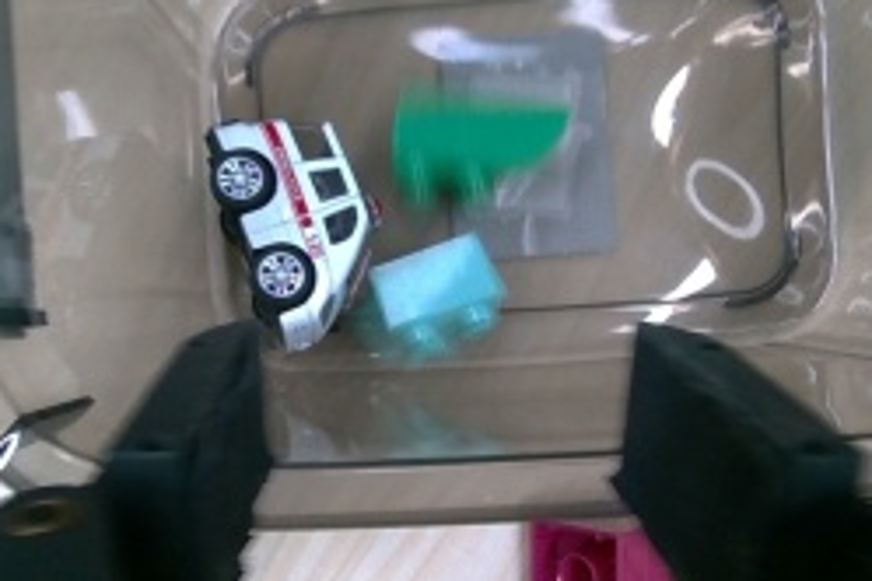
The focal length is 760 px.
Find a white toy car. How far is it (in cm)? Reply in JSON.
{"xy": [288, 229], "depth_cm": 20.3}
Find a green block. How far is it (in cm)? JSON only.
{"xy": [478, 141], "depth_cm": 23.0}
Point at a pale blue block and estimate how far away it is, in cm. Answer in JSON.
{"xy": [436, 295], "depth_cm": 22.5}
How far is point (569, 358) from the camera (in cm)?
24.5
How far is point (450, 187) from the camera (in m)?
0.241
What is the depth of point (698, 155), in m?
0.243
